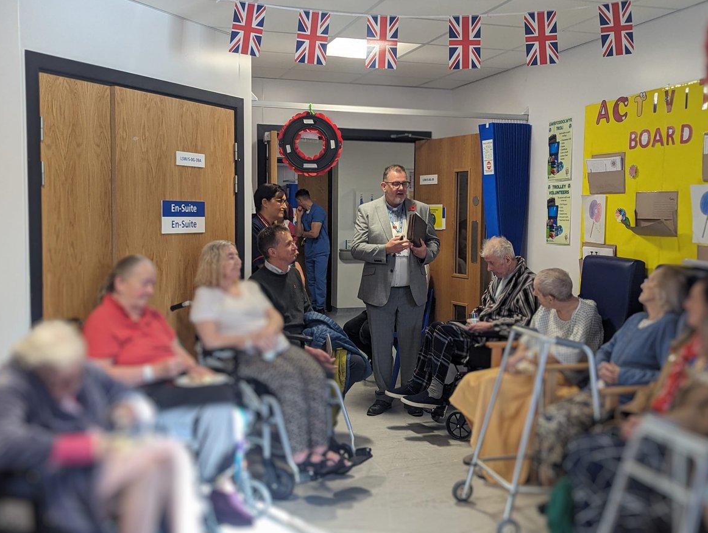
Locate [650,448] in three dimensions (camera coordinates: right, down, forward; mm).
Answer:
(982, 604, 2292)

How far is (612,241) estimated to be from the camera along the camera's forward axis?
16.0 feet

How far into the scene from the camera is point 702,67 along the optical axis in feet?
13.5

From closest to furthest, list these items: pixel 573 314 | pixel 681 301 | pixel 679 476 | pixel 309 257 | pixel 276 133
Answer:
1. pixel 679 476
2. pixel 681 301
3. pixel 573 314
4. pixel 276 133
5. pixel 309 257

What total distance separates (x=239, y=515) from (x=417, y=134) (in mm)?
5319

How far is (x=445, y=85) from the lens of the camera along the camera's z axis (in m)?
7.11

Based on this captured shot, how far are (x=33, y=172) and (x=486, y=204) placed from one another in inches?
140

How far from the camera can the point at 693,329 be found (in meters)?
2.79

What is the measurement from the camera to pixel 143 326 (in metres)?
2.93

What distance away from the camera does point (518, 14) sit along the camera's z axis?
14.6 feet

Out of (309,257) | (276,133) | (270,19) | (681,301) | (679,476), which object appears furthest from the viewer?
(309,257)

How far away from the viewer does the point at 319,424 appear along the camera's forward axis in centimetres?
325

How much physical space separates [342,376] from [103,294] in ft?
5.85

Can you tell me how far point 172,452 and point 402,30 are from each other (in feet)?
12.3

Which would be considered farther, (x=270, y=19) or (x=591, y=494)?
(x=270, y=19)

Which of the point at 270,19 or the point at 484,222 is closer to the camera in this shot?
the point at 270,19

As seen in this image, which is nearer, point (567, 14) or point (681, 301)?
point (681, 301)

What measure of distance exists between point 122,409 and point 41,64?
2140 millimetres

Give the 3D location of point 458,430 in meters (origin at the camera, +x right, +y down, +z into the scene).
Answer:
(0.67, 1.05, 4.44)

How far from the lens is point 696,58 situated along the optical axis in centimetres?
416

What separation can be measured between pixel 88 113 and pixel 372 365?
104 inches

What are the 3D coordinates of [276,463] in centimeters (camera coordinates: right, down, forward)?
(-37, 93, 329)

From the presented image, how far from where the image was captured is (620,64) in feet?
15.8
